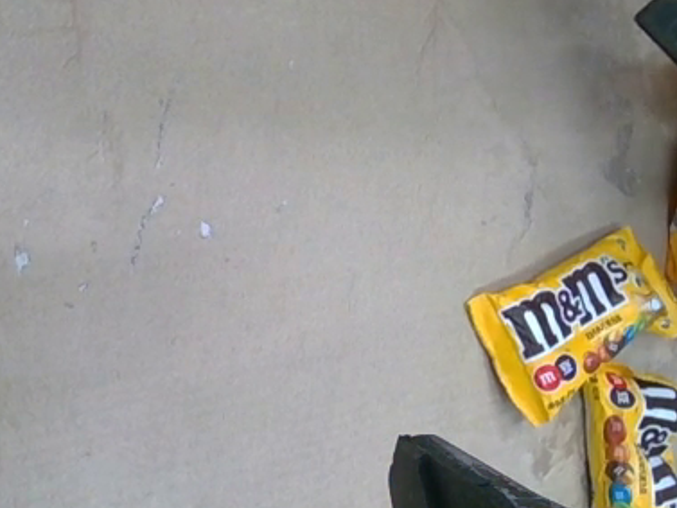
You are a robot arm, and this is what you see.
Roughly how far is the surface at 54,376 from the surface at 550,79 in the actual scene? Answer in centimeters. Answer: 30.1 cm
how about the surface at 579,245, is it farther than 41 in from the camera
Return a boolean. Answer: false
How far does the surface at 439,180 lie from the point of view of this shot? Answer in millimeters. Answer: 368 mm
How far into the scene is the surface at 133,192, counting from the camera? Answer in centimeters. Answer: 26.8 cm
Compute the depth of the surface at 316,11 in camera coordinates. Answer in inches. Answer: 13.0 in
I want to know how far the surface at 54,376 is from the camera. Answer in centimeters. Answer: 24.1 cm
